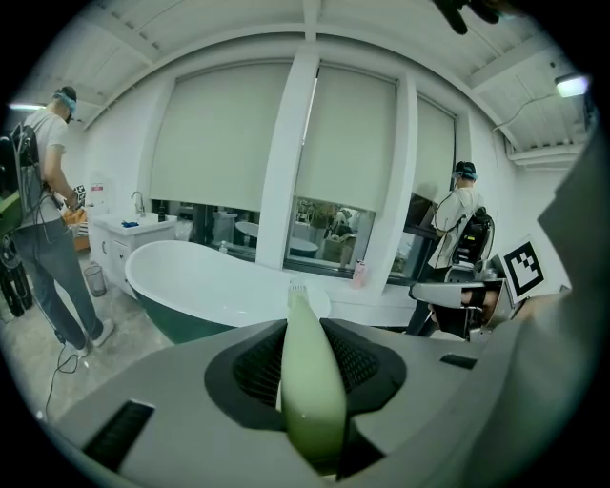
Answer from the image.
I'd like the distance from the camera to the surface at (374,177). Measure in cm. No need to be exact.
109 centimeters
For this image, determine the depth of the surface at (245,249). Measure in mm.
1504 millimeters
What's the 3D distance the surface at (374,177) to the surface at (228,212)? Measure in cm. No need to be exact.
146 centimeters
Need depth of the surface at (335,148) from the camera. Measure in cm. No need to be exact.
105 centimeters
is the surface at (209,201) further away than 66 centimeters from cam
Yes
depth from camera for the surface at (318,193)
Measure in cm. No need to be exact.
114 centimeters
